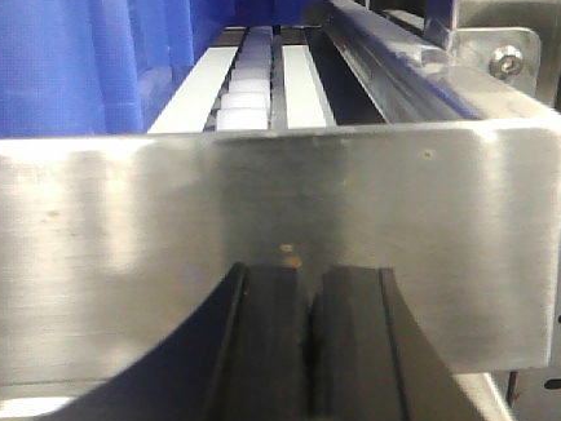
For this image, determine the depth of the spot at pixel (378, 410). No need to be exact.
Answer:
7 centimetres
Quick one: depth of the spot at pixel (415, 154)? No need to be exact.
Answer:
15 centimetres
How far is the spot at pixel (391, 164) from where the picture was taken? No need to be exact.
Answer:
15 centimetres
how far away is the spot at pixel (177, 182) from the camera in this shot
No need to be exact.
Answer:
15 centimetres
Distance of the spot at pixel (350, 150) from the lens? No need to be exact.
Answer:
15 centimetres
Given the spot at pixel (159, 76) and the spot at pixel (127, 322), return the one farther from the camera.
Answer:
the spot at pixel (159, 76)
